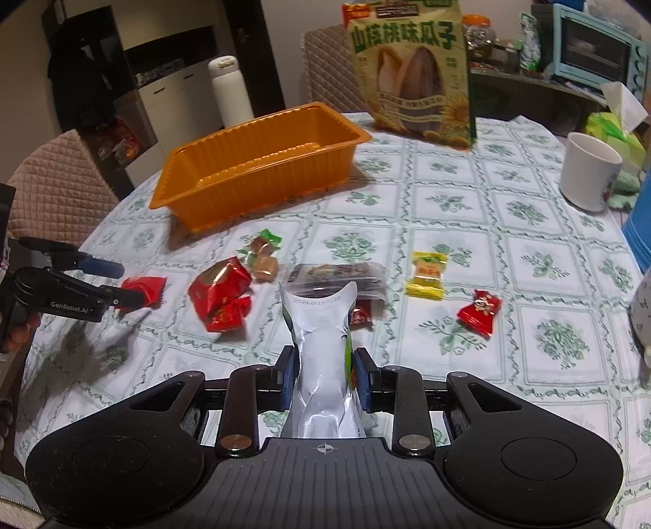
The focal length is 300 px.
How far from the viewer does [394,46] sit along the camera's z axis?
342 mm

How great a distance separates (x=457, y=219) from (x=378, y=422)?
22.9cm

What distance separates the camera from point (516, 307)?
221mm

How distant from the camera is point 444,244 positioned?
283mm

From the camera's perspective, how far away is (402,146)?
1.435 feet

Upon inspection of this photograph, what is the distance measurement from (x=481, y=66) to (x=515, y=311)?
957 millimetres

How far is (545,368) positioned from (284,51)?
60.36 inches

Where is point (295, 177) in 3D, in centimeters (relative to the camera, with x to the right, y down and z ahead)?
(-3.7, -12.5, 35.1)

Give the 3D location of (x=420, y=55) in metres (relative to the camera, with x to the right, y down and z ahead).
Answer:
(0.136, -0.321, 0.331)

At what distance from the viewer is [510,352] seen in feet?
0.646

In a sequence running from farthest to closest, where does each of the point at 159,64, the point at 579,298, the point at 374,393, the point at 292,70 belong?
the point at 159,64
the point at 292,70
the point at 579,298
the point at 374,393

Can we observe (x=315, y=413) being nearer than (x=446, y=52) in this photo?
Yes

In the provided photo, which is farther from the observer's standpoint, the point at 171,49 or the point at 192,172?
the point at 171,49

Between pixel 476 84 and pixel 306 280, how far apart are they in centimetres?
134.3

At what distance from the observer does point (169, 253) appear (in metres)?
0.350

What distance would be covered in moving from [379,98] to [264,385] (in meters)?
0.491

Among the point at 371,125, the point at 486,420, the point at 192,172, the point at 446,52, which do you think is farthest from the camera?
the point at 371,125

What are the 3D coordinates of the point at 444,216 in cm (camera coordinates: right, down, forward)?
(13.0, -7.1, 31.1)

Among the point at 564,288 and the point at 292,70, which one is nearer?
the point at 564,288

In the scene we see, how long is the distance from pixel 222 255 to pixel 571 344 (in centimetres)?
35.6

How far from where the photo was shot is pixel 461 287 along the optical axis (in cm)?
24.6

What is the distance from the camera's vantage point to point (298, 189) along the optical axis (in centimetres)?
37.2

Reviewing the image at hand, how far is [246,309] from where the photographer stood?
263mm
